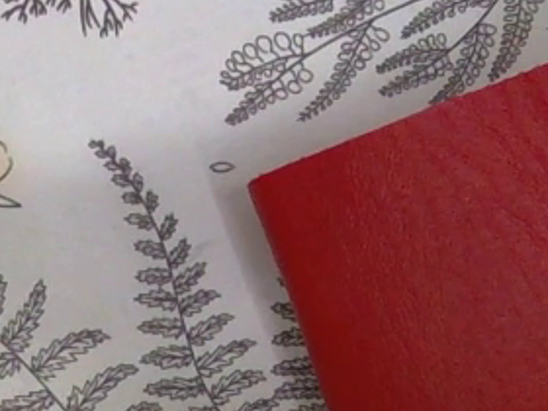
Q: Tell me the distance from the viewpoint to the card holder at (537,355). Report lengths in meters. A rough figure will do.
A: 0.10 m
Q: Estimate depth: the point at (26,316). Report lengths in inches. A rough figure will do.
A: 4 in
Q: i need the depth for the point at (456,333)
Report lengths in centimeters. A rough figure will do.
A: 10 cm
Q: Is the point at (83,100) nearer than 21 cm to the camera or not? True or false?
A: True
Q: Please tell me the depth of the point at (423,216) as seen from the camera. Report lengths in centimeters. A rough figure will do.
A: 10 cm
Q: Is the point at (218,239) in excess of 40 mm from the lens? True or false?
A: True
